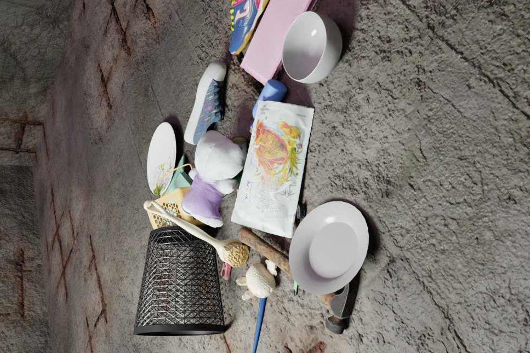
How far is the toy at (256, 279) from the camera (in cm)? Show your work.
Edge pixels: (235, 281), (275, 281)
Physical size across the line of sight ≈ 8.5 cm
Size in pixels = 275 − 235 = 40 px
Focal length ≈ 500 px
Depth = focal length × physical size ÷ size in pixels = 500 × 8.5 ÷ 40 = 106.2 cm
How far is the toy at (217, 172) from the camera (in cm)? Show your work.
Edge pixels: (226, 136), (197, 220)
Physical size across the line of sight ≈ 20.4 cm
Size in pixels = √((226 − 197)² + (220 − 136)²) = 89 px
Depth = focal length × physical size ÷ size in pixels = 500 × 20.4 ÷ 89 = 114.6 cm
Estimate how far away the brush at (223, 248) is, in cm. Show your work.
Edge pixels: (144, 201), (246, 260)
Physical size across the line of sight ≈ 26.9 cm
Size in pixels = √((246 − 144)² + (260 − 201)²) = 118 px
Depth = focal length × physical size ÷ size in pixels = 500 × 26.9 ÷ 118 = 114.0 cm
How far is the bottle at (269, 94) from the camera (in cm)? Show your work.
Edge pixels: (277, 80), (254, 119)
Physical size across the line of sight ≈ 10.1 cm
Size in pixels = √((277 − 254)² + (119 − 80)²) = 45 px
Depth = focal length × physical size ÷ size in pixels = 500 × 10.1 ÷ 45 = 112.2 cm
